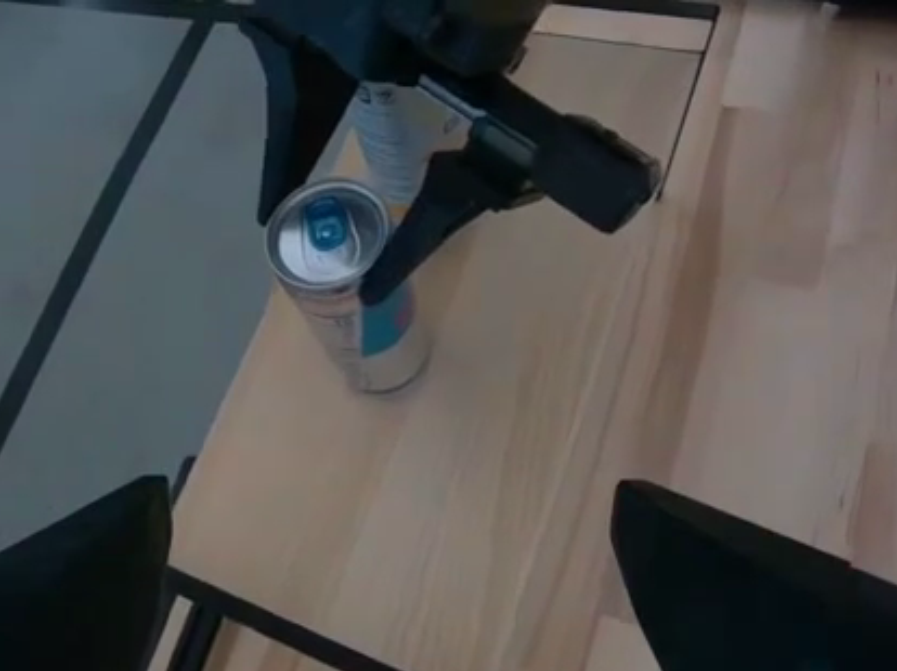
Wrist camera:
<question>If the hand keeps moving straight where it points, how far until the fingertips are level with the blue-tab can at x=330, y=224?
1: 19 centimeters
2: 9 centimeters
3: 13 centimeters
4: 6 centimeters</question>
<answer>1</answer>
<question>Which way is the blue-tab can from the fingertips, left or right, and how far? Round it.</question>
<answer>Left: 2 centimeters</answer>
